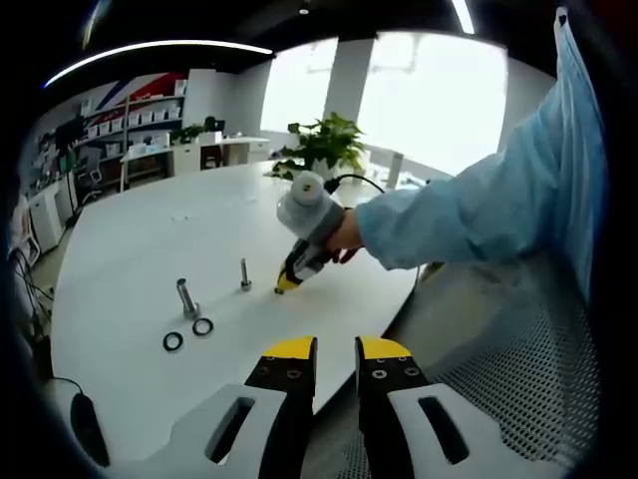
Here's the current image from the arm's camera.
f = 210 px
Seen from the camera, point column 309, row 146 lies at a depth of 0.93 m.
Point column 284, row 197 and point column 398, row 87 are 2.72 m apart.
From where the picture was taken, point column 158, row 308 is about 0.25 m away.
Checking point column 452, row 121 against point column 284, row 197, the one with less depth is point column 284, row 197.
Comparing point column 398, row 87 and point column 218, row 369, the more distant object is point column 398, row 87.
